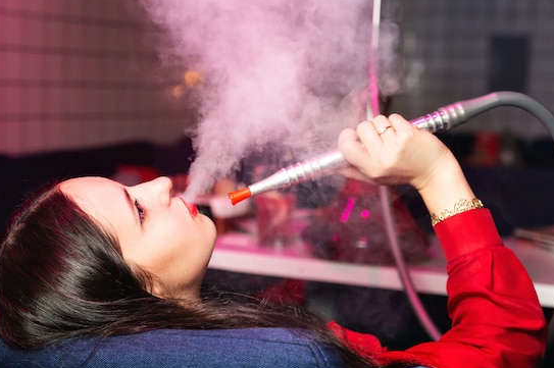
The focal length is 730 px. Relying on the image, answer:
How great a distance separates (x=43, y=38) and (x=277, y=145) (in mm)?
1946

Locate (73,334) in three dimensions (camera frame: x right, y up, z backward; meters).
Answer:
(-0.27, -0.20, -0.95)

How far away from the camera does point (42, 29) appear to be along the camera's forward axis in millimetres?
3099

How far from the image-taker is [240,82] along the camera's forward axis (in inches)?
58.0

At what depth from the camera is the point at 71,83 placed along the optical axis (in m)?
3.28

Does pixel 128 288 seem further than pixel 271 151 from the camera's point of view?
No

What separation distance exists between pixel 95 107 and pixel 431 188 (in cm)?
255

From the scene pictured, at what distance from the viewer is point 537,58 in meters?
4.12

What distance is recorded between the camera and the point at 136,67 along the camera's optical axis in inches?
147

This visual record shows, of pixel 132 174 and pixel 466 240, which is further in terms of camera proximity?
pixel 132 174

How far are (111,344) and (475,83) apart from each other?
3.71m

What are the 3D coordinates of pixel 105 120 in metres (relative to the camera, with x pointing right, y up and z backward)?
(-0.83, 0.31, -3.51)

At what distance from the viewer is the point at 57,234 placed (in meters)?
1.07

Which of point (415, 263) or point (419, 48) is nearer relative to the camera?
point (415, 263)

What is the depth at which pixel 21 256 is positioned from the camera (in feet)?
3.50

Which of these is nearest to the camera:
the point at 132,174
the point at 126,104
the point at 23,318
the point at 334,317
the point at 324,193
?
the point at 23,318

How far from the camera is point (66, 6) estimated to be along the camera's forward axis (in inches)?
127

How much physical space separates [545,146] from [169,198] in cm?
325

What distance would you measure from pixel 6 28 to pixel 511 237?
2.10m

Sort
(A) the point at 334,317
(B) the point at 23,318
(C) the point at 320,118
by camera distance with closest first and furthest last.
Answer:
(B) the point at 23,318 < (C) the point at 320,118 < (A) the point at 334,317

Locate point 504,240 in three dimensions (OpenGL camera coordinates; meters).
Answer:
(0.65, -0.16, -2.07)

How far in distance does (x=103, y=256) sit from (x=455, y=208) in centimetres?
55

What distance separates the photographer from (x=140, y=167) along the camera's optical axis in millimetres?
3348
